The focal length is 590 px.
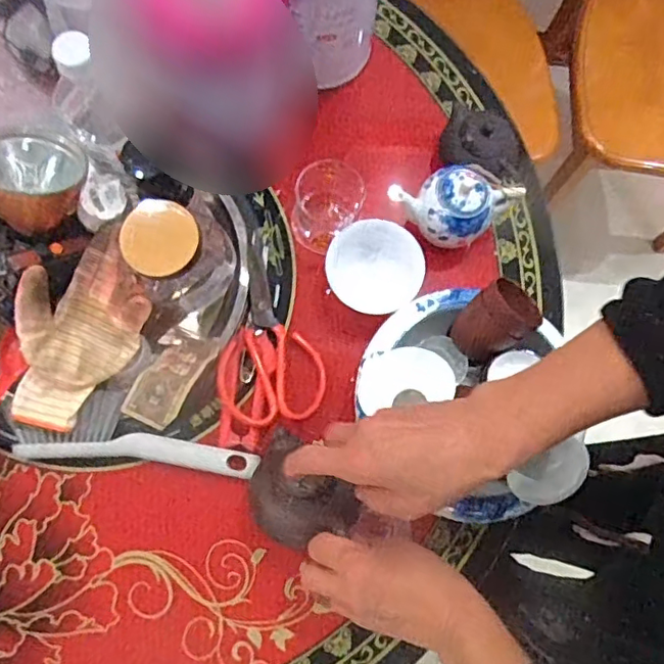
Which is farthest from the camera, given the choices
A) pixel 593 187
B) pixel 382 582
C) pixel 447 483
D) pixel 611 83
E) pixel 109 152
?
pixel 593 187

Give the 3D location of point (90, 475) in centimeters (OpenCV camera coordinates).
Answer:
(-22.5, 13.4, 55.4)

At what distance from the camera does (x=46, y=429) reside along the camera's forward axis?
0.533 metres

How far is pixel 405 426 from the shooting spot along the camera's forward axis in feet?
1.297

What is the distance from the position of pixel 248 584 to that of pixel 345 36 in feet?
1.737

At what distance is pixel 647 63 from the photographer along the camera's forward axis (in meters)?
0.985

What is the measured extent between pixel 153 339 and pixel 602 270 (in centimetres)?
106.8

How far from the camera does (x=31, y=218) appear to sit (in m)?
0.511

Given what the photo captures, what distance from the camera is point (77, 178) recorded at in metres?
0.497

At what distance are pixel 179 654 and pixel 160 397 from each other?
226mm

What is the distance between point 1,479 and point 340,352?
0.334 metres

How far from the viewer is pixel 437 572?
42.7cm

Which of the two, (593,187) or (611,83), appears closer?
(611,83)

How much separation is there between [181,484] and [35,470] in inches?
5.35

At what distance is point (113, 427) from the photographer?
55.2 centimetres

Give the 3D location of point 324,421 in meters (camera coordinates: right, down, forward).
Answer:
(-0.007, 0.084, 0.556)

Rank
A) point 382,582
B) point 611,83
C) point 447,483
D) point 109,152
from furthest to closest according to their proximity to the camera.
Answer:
1. point 611,83
2. point 109,152
3. point 382,582
4. point 447,483

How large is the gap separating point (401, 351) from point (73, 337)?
0.294 metres

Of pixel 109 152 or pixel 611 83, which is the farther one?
pixel 611 83

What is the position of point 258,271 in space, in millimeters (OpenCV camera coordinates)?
(-74, -62, 603)

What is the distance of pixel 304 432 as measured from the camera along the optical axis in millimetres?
550

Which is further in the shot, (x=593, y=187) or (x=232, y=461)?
(x=593, y=187)

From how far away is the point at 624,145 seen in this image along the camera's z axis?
96.4 cm
